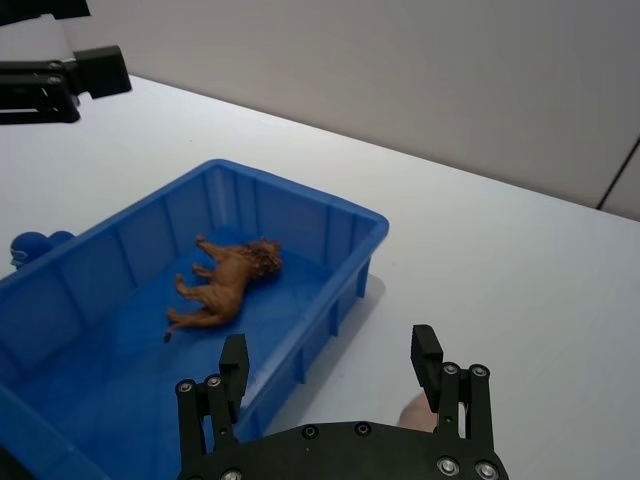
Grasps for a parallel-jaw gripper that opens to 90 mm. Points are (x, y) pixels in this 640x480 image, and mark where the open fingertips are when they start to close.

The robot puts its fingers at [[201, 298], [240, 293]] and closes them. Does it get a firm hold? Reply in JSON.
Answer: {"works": false, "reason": "too_narrow"}

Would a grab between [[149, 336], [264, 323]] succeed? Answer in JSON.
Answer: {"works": false, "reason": "slips"}

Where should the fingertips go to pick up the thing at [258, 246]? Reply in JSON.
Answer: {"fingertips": [[172, 297], [268, 291]]}

